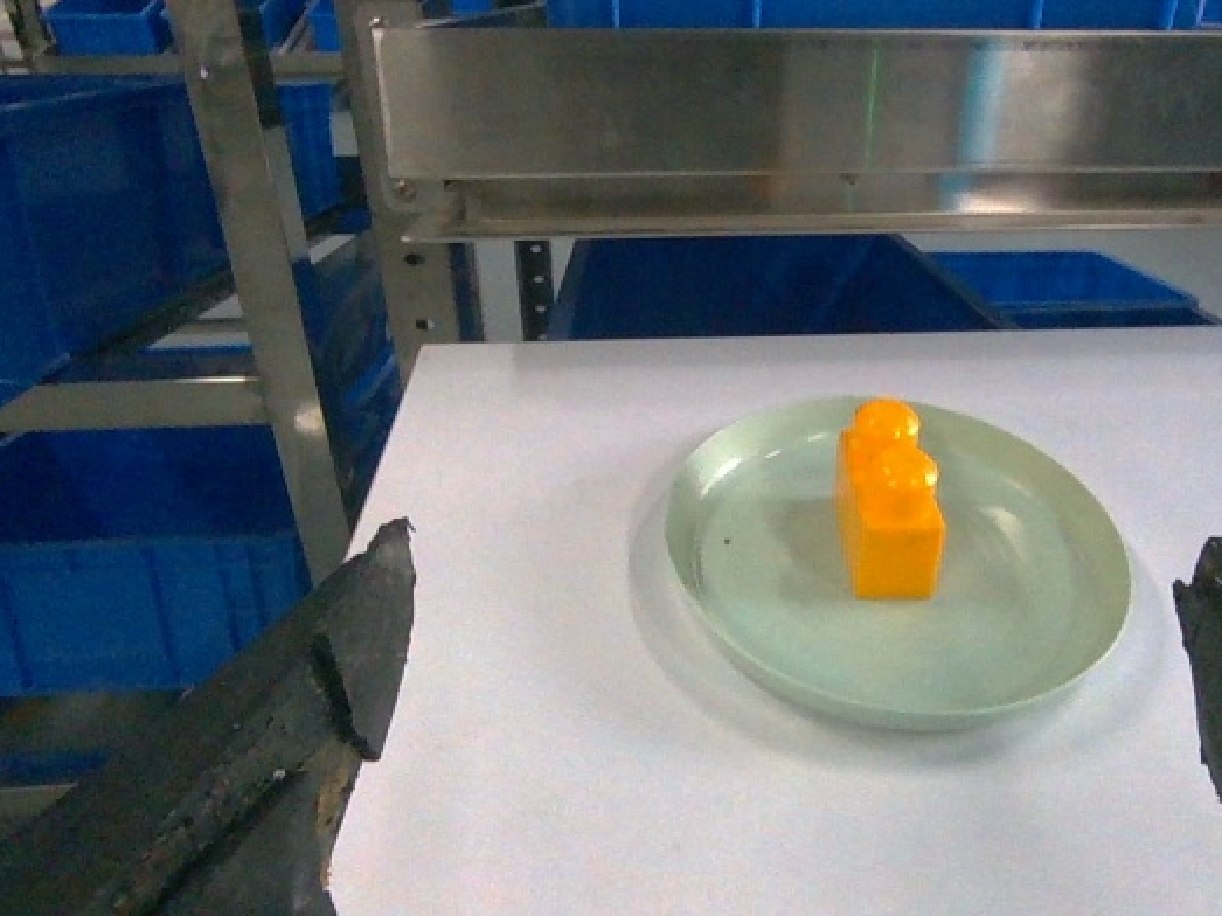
**Compute the depth of the orange-yellow two-stud block in camera coordinates. No need to be exact.**
34cm

**How long do you think the orange-yellow two-stud block is? No need to be exact.**
7cm

